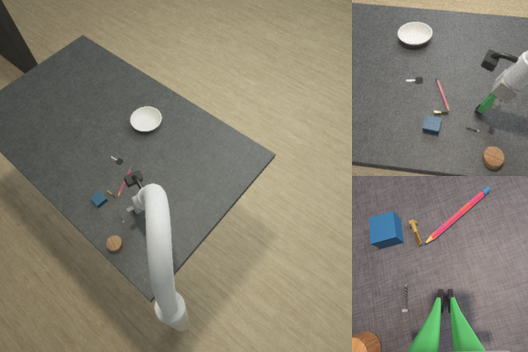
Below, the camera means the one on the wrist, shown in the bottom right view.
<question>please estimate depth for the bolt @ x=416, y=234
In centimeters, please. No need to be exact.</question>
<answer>That's 19 centimeters.</answer>
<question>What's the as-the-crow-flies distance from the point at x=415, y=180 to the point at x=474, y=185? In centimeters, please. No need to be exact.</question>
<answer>It comes to 11 centimeters.</answer>
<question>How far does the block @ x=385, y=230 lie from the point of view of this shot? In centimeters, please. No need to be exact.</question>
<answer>19 centimeters, roughly.</answer>
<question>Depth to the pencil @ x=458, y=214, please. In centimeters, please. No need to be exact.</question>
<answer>Maybe 18 centimeters.</answer>
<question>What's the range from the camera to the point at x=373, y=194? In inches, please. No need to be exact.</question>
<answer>Depth: 9 inches.</answer>
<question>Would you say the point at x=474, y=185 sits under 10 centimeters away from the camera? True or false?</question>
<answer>False</answer>
